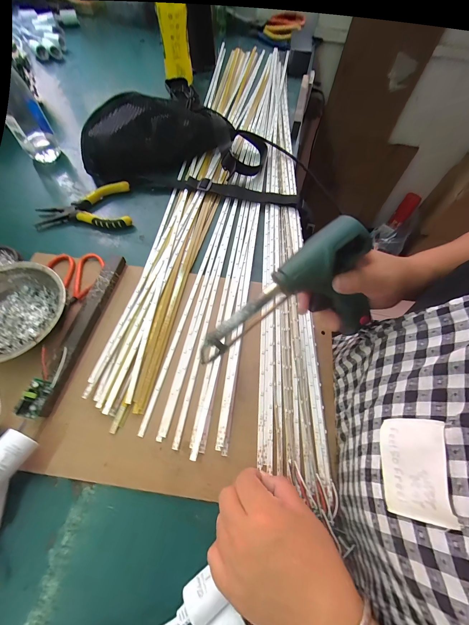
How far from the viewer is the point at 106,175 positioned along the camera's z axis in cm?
43.3

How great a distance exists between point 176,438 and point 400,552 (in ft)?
0.656

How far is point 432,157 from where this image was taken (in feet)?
2.863

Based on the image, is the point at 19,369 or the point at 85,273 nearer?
the point at 19,369

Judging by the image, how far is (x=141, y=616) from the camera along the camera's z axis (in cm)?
20.9

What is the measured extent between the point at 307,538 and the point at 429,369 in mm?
155

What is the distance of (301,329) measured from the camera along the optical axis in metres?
0.333

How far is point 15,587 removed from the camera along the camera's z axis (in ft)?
0.716

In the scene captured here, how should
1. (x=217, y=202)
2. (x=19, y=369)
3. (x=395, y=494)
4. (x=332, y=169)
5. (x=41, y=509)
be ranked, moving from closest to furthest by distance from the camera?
(x=395, y=494)
(x=41, y=509)
(x=19, y=369)
(x=217, y=202)
(x=332, y=169)

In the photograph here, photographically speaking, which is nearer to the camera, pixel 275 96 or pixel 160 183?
pixel 160 183

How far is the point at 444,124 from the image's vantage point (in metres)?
0.770

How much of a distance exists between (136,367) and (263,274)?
0.697 feet

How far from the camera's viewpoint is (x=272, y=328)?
333mm

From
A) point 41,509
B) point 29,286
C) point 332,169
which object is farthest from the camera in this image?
point 332,169

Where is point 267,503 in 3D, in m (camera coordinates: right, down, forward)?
(0.026, 0.151, 0.200)

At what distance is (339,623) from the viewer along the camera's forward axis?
0.522 ft

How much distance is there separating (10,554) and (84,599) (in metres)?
0.080

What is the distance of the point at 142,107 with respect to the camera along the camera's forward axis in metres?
0.426

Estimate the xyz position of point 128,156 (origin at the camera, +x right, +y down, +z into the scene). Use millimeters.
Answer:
(-178, -262, 425)

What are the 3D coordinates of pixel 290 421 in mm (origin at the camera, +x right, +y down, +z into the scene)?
(61, 121, 279)

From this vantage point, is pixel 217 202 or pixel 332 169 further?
pixel 332 169

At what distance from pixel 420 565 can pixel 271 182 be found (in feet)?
1.567

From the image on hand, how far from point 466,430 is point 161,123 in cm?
56.1
